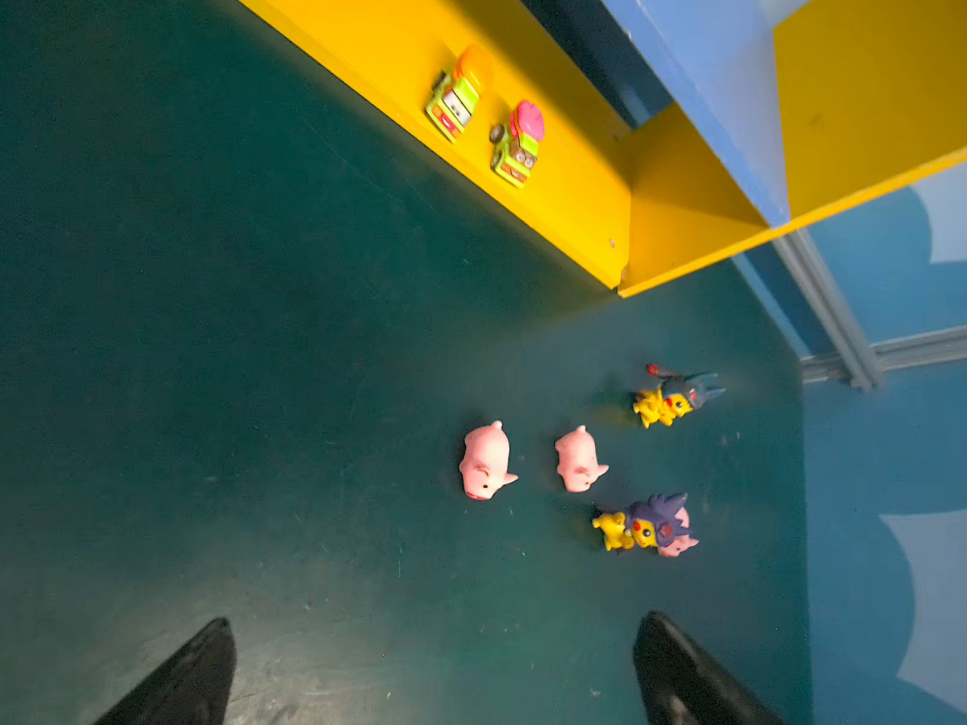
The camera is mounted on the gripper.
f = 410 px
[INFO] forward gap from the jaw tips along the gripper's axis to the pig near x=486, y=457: 15.4 centimetres.
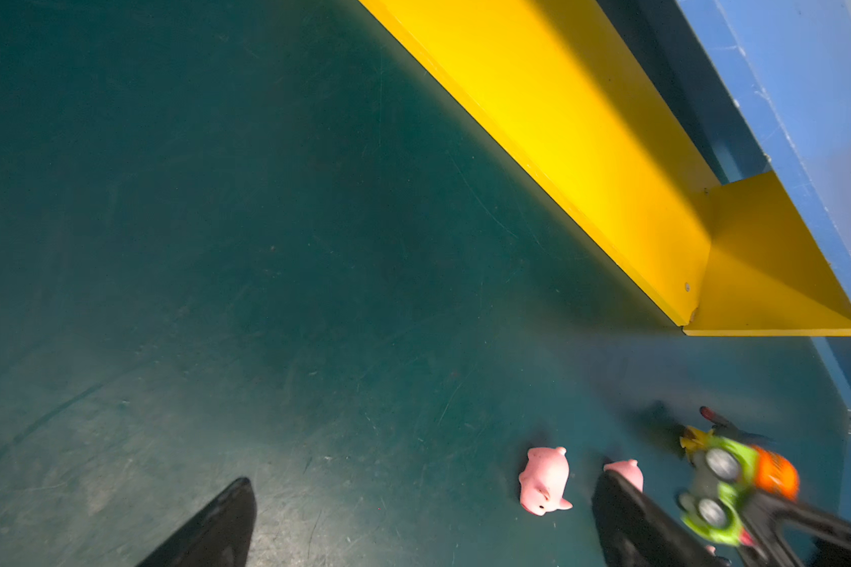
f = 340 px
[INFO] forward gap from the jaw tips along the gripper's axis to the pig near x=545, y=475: 10.0 centimetres.
